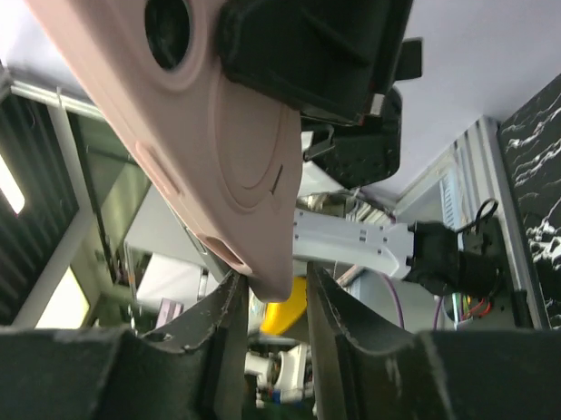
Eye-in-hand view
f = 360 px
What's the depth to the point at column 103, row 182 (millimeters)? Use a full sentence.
From where the picture was taken, the point at column 103, row 182 is about 4080 mm away.
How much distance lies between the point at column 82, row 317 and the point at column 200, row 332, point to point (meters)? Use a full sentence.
Measured in 3D, the distance from the point at column 82, row 317 to the point at column 200, row 332 is 5.066 m.
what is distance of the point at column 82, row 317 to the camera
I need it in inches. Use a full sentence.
In this image, the depth of the point at column 82, row 317 is roughly 170.4 in.
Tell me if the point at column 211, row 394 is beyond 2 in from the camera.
Yes.
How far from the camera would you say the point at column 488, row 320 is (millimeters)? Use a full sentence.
The distance from the camera to the point at column 488, row 320 is 485 mm.
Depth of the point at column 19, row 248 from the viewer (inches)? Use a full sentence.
Along the camera's viewing axis, the point at column 19, row 248 is 129.2 in out.
